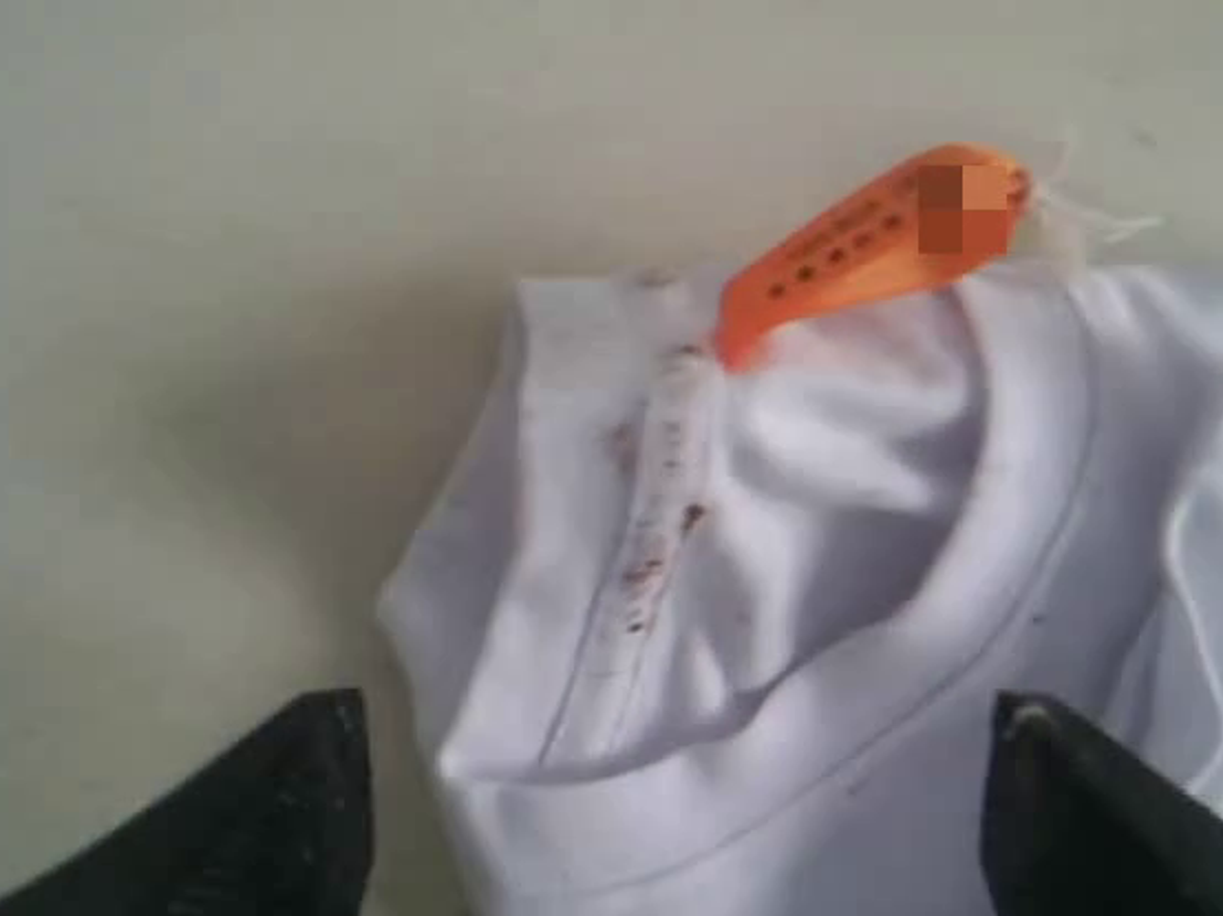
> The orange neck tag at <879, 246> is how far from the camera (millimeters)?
151 millimeters
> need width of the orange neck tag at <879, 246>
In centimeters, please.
1.5 centimeters
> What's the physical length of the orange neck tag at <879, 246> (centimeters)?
4.9 centimeters
